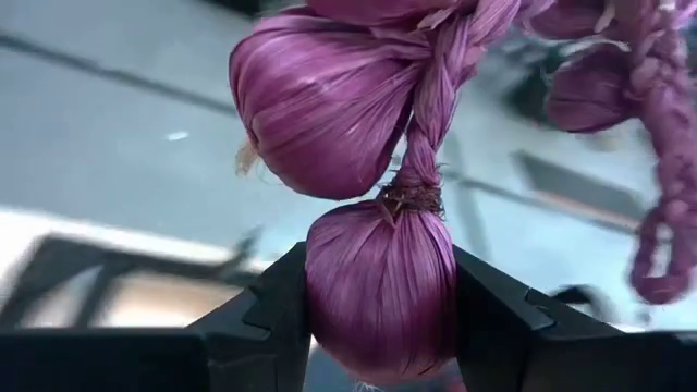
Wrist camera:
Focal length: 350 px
the depth at pixel (x=419, y=321), in inches? Answer in a sentence.
Pixel (x=419, y=321) sits about 3.2 in away.
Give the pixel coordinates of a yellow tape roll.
I don't see the yellow tape roll anywhere in the frame.
